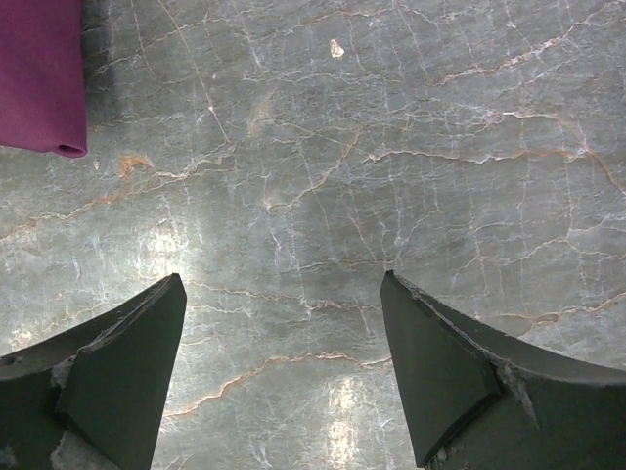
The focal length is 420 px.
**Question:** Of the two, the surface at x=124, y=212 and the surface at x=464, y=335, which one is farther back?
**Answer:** The surface at x=124, y=212

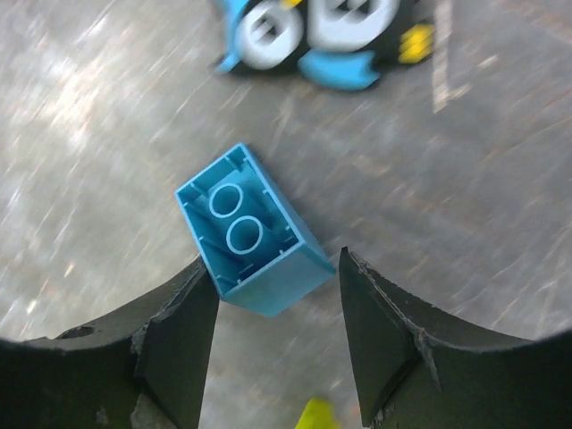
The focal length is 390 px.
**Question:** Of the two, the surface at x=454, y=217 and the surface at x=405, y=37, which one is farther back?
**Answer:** The surface at x=454, y=217

